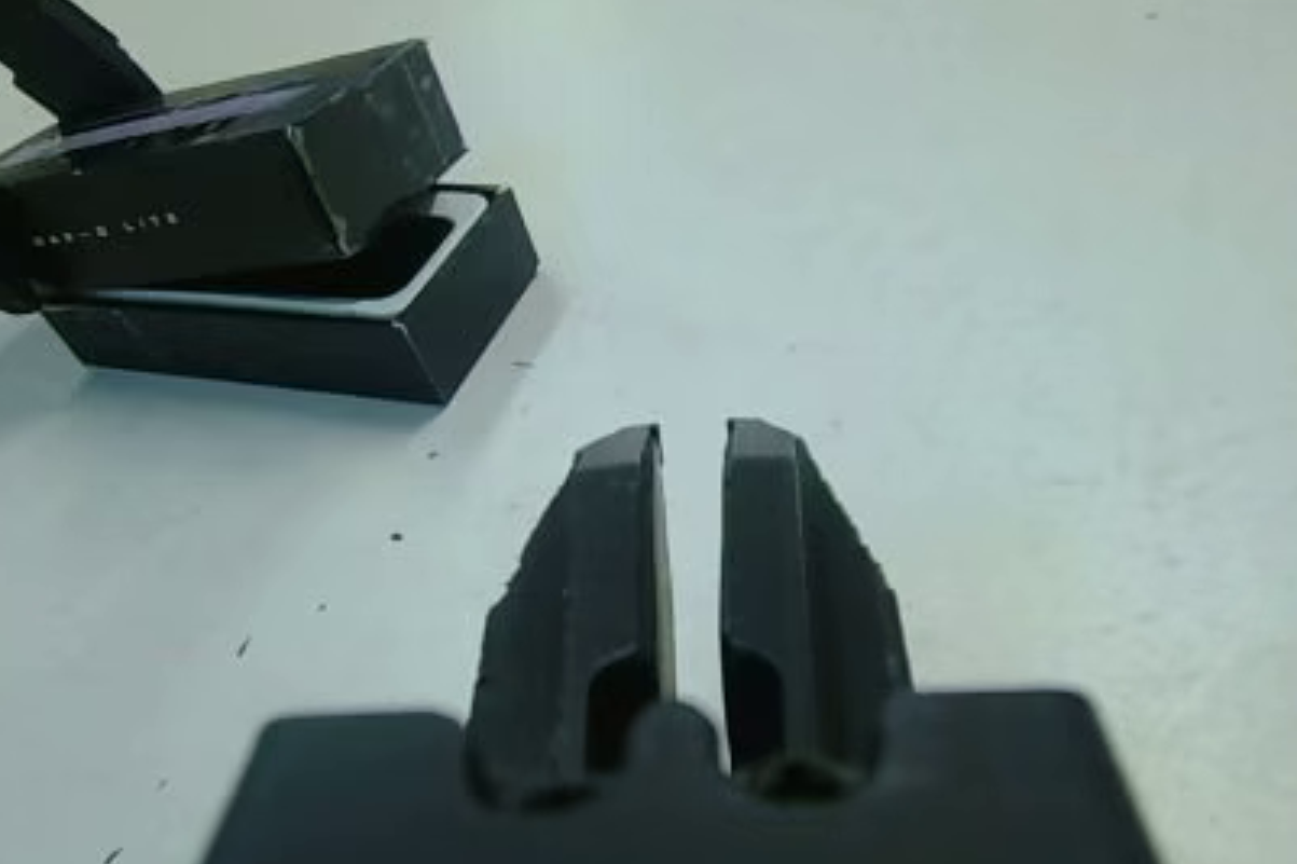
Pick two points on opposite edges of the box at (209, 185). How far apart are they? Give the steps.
Actual size ≈ 10.4 cm
Endpoints: (0, 231), (458, 131)
Size in pixels = √((458 − 0)² + (231 − 131)²) = 469 px
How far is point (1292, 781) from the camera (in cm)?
12.1
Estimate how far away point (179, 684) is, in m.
0.16
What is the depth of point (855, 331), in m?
0.19
